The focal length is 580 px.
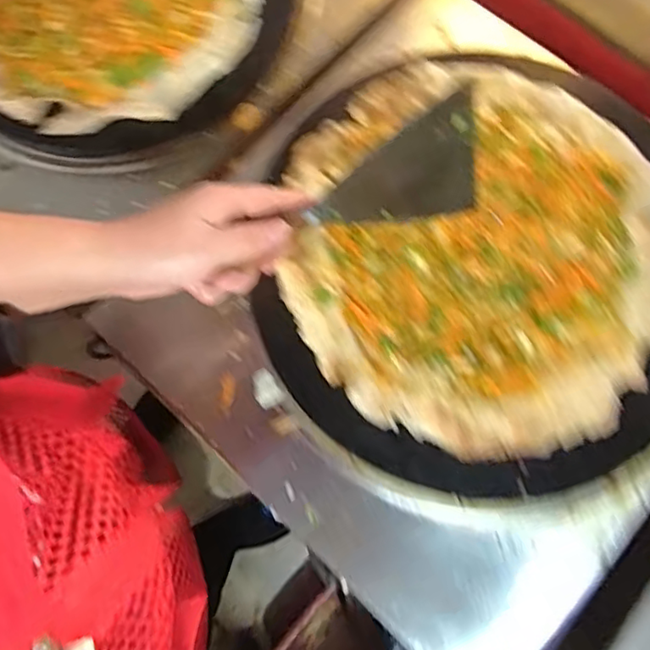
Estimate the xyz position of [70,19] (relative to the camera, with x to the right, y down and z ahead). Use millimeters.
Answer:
(-249, -299, 530)

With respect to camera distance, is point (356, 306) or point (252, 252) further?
point (356, 306)

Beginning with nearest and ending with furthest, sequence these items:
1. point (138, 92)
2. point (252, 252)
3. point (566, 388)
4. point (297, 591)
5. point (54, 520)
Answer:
point (54, 520), point (252, 252), point (566, 388), point (138, 92), point (297, 591)

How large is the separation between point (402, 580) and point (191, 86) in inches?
18.12

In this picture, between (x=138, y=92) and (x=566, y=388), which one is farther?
(x=138, y=92)

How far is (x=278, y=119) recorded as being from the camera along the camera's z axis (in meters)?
0.539

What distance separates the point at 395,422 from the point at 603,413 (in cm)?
15.7

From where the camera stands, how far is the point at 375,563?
488mm

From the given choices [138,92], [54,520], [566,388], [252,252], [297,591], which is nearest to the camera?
[54,520]

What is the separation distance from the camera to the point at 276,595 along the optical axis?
4.125 feet

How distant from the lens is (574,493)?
48.1cm

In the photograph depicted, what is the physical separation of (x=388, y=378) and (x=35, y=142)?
0.409m

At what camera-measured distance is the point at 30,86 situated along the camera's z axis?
0.520 metres

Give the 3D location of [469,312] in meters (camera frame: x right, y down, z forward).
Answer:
(0.116, -0.012, 0.475)

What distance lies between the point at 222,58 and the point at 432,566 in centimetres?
47.9

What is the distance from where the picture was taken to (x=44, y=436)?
0.337 m

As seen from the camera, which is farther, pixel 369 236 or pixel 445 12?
pixel 445 12

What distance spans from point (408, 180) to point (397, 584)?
0.309m

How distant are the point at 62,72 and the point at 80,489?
1.311 feet

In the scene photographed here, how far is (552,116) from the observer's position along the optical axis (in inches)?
19.74

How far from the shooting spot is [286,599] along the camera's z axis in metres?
1.269

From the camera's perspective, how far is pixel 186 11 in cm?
53.5

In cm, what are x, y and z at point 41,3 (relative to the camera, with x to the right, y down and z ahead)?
(-28.0, -31.6, 53.1)
